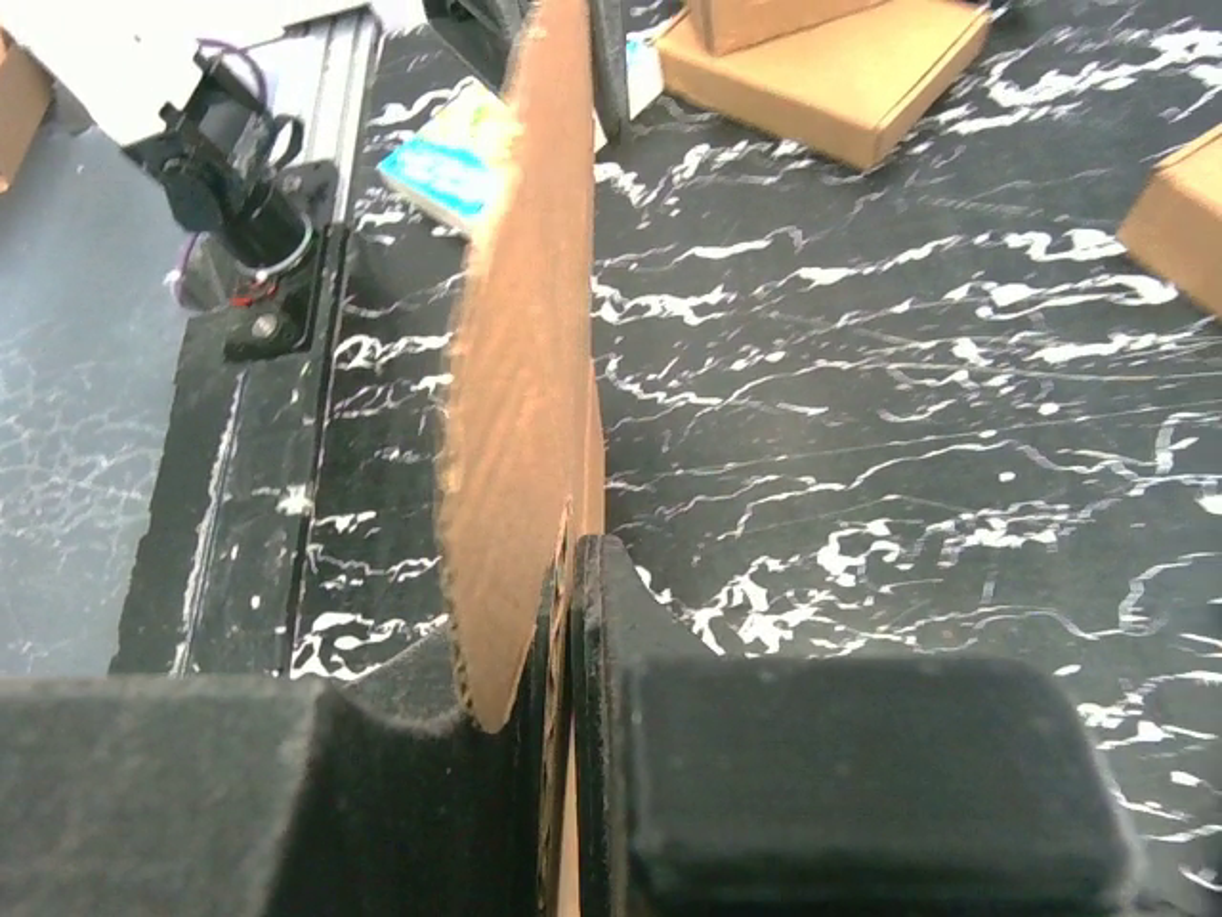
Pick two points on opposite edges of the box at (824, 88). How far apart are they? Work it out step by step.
True size ~ 19.1 cm
Opposite edges: (684, 99), (953, 79)
Size in pixels = sqrt((953 - 684)**2 + (99 - 79)**2) = 270 px
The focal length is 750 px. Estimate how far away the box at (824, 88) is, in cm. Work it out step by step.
Distance from the camera = focal length * true size / size in pixels = 750 * 19.1 / 270 = 53.1 cm
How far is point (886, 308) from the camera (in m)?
0.461
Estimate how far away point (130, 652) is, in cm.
46.5
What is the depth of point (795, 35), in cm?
54.2
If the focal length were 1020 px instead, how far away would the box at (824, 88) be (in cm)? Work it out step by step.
Distance from the camera = focal length * true size / size in pixels = 1020 * 19.1 / 270 = 72.2 cm
